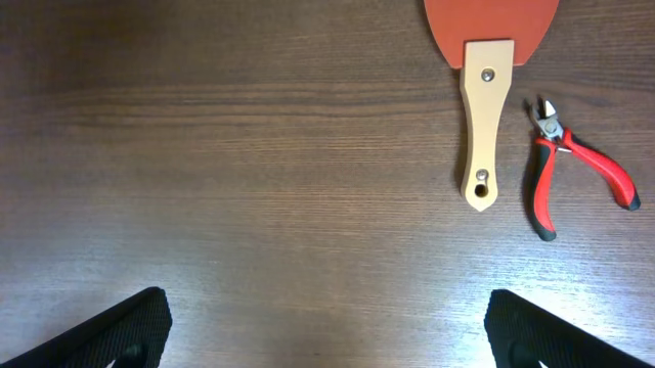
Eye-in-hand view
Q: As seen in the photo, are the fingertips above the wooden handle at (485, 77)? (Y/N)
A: N.
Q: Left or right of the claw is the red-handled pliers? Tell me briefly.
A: I'm going with right.
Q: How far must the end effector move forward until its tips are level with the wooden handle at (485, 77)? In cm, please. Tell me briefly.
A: Approx. 19.3 centimeters.
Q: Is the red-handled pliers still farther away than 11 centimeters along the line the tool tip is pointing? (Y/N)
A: Y.
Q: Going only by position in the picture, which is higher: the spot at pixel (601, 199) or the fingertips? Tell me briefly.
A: The spot at pixel (601, 199) is higher in the picture.
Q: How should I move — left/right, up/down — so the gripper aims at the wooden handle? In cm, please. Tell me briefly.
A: You'd go 12.2 centimeters right and 4.0 centimeters up.
